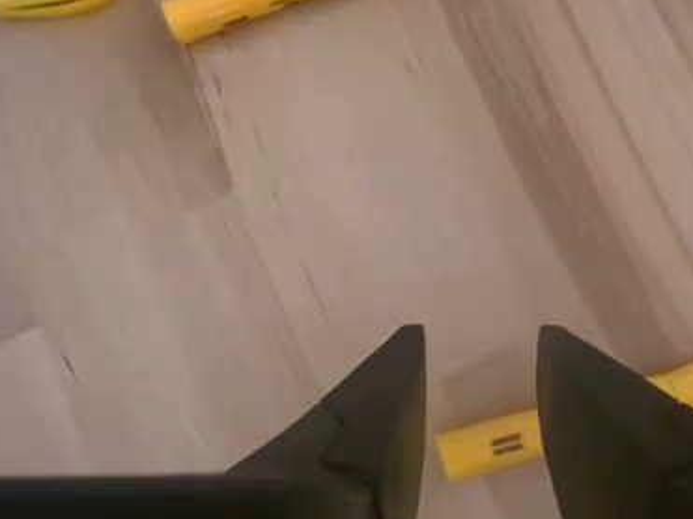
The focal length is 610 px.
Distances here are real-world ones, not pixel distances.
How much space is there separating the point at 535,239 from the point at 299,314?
0.100 metres

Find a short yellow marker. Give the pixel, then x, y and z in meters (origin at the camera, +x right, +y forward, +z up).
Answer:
(490, 445), at (0.053, 0.218, -0.068)

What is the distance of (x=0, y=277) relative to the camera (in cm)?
26.1

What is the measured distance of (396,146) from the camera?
251 mm

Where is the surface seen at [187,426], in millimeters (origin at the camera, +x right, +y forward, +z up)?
(-61, 247, -65)

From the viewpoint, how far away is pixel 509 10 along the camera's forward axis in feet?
0.831

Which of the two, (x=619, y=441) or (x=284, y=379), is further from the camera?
(x=284, y=379)

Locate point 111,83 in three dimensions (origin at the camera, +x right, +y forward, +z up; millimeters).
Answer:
(-97, 266, 74)

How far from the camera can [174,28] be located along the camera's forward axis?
0.824ft

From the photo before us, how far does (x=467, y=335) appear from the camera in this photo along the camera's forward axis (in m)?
0.240

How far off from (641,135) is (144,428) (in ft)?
0.770

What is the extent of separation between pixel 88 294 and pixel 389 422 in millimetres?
217

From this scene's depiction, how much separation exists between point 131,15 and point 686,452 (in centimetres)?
27.4

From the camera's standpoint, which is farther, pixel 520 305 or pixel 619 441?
pixel 520 305

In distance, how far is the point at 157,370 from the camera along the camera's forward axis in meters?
0.250

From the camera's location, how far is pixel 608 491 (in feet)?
0.236

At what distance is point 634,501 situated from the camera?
6.5 centimetres

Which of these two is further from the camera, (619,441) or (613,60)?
(613,60)
